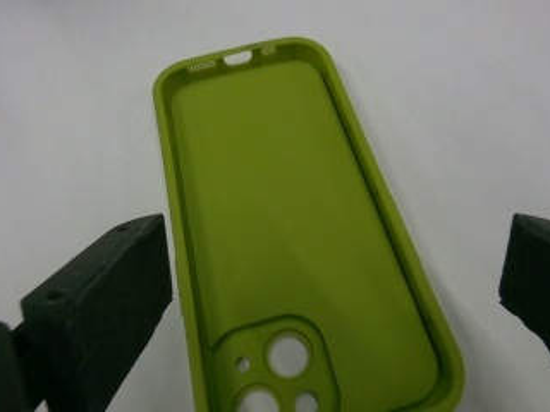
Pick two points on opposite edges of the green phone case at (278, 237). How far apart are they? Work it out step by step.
Physical size ≈ 7.9 cm
Opposite edges: (176, 252), (401, 220)
Size in pixels = √((401 - 176)² + (252 - 220)²) = 227 px
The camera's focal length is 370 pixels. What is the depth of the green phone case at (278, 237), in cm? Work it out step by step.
Distance = focal length × physical size / size in pixels = 370 × 7.9 / 227 = 12.9 cm
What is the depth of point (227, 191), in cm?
14.3
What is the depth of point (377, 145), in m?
0.153
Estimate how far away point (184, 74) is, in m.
0.163
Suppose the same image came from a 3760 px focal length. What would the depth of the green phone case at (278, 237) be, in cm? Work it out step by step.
Distance = focal length × physical size / size in pixels = 3760 × 7.9 / 227 = 130.9 cm
